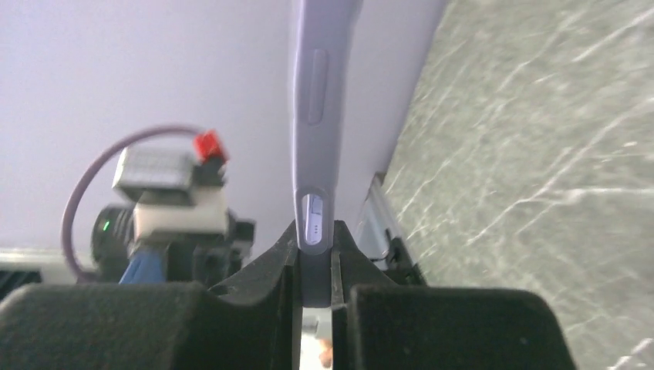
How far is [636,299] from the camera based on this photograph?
0.253 m

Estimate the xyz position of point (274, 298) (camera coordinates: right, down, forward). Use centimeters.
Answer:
(-1.2, 2.3, 6.7)

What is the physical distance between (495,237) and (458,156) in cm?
13.7

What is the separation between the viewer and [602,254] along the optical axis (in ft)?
0.915

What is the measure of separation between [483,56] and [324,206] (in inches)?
17.71

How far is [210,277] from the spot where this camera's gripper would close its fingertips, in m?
0.113

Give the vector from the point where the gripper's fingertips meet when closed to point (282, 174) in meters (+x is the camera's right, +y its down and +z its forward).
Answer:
(-0.107, -0.039, 0.603)

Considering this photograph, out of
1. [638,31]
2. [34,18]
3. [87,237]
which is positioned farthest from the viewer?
[87,237]

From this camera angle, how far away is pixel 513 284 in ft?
1.208

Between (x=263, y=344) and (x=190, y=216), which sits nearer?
(x=263, y=344)

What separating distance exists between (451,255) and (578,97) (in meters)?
0.261

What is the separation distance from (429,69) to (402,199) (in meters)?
0.244

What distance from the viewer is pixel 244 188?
0.759 m

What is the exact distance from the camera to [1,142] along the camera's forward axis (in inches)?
24.86

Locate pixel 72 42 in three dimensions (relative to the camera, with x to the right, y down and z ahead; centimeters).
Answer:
(-43.6, -23.6, 55.5)

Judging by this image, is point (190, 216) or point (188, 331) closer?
point (188, 331)

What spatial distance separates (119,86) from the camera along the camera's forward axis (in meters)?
0.602

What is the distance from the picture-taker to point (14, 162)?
655 millimetres

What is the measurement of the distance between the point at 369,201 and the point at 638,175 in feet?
1.914

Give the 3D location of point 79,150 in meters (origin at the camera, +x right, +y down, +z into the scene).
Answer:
(-0.503, -0.065, 0.658)

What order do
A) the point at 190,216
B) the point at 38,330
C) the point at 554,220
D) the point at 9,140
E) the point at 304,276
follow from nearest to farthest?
1. the point at 38,330
2. the point at 304,276
3. the point at 190,216
4. the point at 554,220
5. the point at 9,140

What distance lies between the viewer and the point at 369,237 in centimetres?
79.9

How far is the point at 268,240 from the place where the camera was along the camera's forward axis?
0.854 meters

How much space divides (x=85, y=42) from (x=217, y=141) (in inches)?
20.53

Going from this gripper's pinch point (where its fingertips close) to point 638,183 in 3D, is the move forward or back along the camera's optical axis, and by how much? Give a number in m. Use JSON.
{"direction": "forward", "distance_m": 0.109}

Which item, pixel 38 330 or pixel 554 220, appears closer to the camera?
pixel 38 330

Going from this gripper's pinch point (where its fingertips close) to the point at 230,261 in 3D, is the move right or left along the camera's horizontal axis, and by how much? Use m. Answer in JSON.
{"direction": "left", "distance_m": 0.064}
